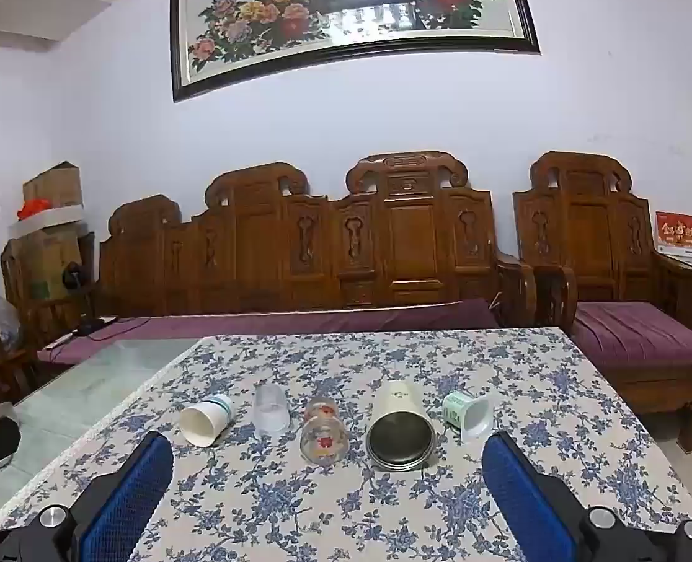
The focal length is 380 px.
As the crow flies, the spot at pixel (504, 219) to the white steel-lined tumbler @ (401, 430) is 1.34 meters.
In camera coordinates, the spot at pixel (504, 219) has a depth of 1.57 meters.
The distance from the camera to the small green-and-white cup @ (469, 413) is 0.51 meters.
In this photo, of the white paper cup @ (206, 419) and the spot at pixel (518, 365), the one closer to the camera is the white paper cup @ (206, 419).
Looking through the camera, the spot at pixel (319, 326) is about 1.42 meters away.
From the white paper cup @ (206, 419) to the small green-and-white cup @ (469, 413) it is 0.40 meters.
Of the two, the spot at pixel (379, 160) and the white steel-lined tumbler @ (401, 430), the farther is the spot at pixel (379, 160).
